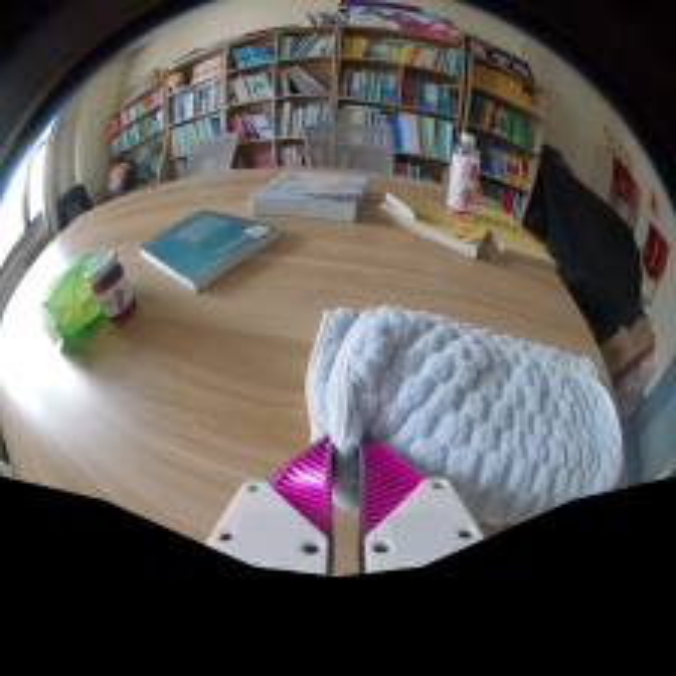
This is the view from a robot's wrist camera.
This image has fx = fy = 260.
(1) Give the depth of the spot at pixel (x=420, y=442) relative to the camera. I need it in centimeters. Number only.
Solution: 14.6
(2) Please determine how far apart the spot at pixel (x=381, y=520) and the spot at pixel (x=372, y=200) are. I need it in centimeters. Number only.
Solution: 61.3
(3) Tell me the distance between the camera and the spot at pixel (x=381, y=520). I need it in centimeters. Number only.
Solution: 7.6
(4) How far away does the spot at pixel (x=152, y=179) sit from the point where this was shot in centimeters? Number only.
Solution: 164.7
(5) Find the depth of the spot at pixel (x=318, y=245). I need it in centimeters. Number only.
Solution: 39.0
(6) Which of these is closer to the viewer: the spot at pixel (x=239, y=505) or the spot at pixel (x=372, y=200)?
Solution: spot at pixel (x=239, y=505)
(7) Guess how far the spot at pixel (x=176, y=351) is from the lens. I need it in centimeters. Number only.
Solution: 24.4
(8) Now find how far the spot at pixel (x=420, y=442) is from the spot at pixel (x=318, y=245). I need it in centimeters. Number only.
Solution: 32.8
